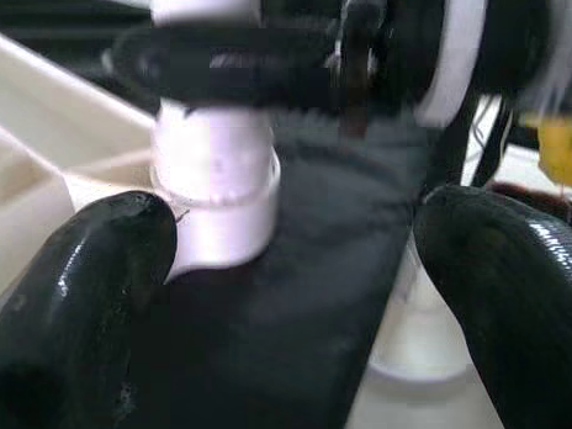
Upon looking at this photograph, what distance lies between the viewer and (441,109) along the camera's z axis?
0.493 feet

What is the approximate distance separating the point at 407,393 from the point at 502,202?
867 mm

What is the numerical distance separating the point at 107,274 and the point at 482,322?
0.186 feet

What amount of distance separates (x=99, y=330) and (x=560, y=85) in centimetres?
14.8

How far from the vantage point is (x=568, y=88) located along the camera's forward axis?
15.0 centimetres

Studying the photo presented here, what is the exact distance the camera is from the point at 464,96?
0.490 feet

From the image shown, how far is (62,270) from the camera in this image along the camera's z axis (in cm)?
6.4

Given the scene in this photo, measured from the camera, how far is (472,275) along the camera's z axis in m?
0.08

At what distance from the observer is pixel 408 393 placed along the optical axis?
871 mm

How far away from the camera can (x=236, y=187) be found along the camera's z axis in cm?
22.6

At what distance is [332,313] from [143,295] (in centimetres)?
16.5

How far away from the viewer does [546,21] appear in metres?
0.14

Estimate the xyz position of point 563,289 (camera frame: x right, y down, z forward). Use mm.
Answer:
(37, 10, 67)

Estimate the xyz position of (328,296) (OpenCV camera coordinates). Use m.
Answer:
(0.020, 0.040, 0.246)

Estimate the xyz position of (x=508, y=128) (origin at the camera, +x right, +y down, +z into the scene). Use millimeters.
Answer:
(289, -112, 647)

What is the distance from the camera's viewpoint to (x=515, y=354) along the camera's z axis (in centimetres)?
7.1
